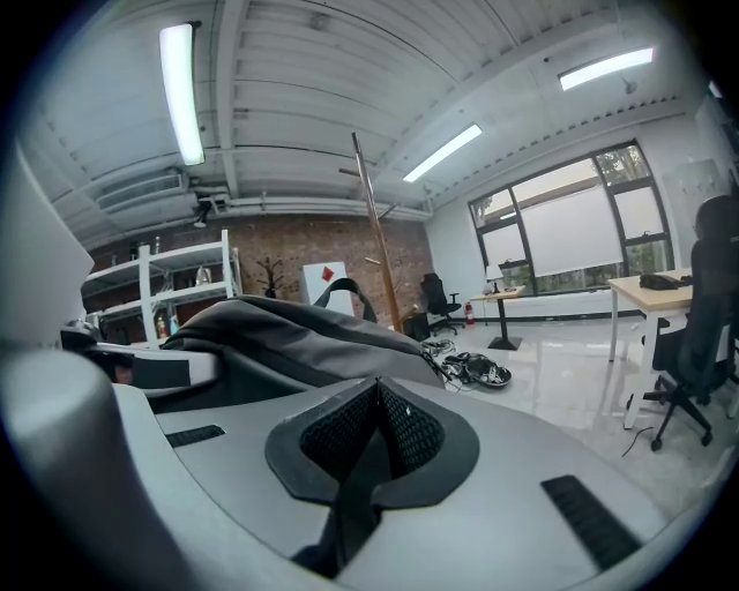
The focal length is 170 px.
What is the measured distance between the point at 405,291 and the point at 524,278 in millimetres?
2271

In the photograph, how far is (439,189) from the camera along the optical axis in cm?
313.5

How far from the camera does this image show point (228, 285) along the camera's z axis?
52.82 inches

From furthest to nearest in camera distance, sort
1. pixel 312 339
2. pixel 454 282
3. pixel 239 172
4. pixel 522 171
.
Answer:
pixel 454 282, pixel 522 171, pixel 239 172, pixel 312 339

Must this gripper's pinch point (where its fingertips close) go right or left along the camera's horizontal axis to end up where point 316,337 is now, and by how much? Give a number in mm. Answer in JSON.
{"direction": "left", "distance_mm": 49}

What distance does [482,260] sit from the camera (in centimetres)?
312.4

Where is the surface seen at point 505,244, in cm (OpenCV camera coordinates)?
(234.9, -98.1, 282.4)

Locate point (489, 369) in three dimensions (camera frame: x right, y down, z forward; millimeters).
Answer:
(979, 669, 1366)

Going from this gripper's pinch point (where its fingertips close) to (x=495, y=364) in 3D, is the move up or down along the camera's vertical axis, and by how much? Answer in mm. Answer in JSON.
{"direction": "down", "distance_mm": 574}

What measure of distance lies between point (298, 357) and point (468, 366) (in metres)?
1.78

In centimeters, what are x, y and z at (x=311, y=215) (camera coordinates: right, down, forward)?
(-108.7, -126.9, 249.5)

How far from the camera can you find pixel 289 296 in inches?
87.75

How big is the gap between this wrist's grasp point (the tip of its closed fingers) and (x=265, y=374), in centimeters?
8.4

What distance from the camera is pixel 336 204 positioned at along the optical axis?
239.8cm

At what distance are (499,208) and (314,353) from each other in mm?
3870

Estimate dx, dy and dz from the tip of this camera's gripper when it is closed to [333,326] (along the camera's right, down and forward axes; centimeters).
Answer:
(-3.8, -2.4, 5.6)

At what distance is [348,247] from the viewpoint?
281.2 cm

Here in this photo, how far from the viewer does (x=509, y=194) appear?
2512mm

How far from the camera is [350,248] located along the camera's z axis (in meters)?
2.83

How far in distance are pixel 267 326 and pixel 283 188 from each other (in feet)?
9.46

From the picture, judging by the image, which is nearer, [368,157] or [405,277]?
[368,157]

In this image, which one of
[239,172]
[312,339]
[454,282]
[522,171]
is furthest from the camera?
[454,282]

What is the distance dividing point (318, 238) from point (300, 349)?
8.927 feet

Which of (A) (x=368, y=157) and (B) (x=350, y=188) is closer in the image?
(A) (x=368, y=157)

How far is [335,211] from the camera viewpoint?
254.8 cm

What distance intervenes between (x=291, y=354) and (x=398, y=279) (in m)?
3.27

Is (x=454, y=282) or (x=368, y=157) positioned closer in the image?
(x=368, y=157)
